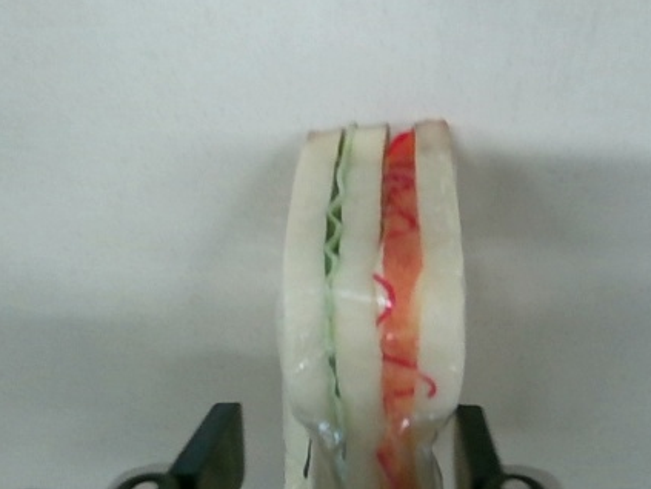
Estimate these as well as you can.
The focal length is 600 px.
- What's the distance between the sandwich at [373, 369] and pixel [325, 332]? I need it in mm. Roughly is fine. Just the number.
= 14
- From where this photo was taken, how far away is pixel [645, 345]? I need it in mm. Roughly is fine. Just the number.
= 204
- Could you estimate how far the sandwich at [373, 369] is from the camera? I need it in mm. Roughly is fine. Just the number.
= 139
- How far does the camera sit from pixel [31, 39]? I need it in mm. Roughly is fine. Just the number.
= 198
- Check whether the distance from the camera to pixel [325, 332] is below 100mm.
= no
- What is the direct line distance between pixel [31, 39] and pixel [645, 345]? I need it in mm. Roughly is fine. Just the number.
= 231
